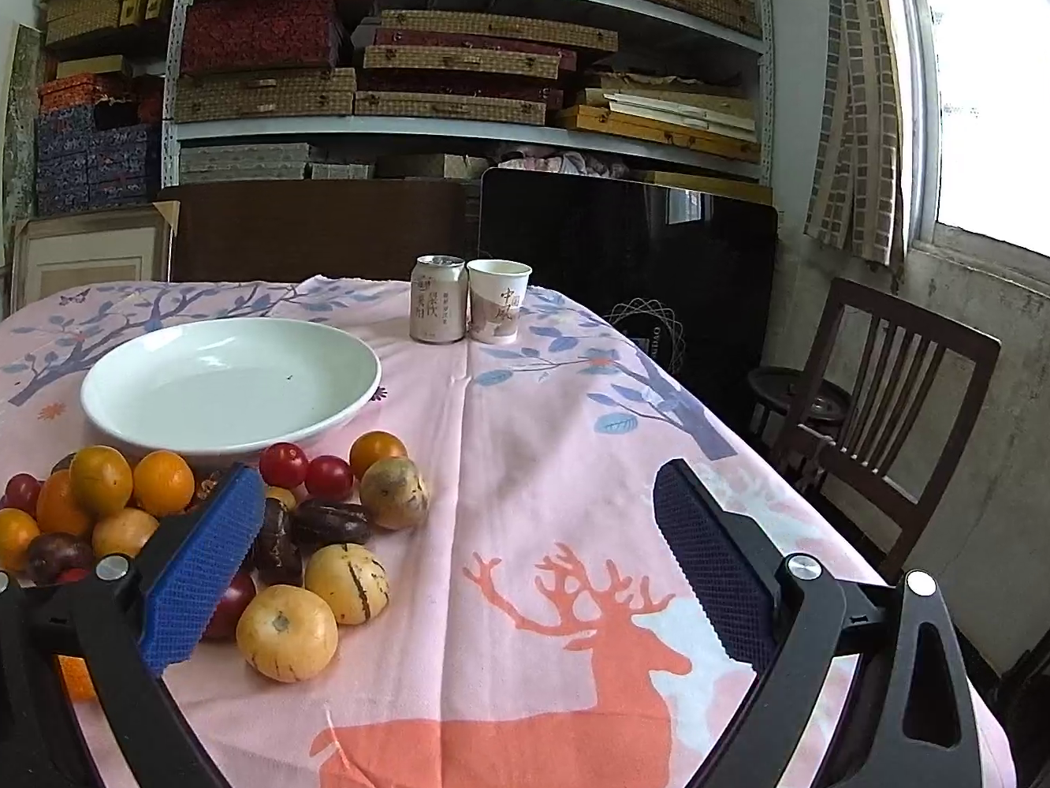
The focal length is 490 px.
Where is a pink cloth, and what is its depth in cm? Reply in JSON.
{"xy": [541, 665], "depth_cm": 17.2}
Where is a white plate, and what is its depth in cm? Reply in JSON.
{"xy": [226, 387], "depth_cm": 38.9}
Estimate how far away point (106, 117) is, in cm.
120.2
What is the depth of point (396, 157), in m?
1.371
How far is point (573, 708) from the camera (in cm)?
14.9
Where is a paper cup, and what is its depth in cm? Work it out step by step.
Position in the image: (497, 284)
Edge pixels: (470, 301), (522, 301)
Span in the image = 522 - 470 = 52 px
True span ≈ 5.7 cm
Depth = focal length * true span / span in the image = 490 * 5.7 / 52 = 53.7 cm
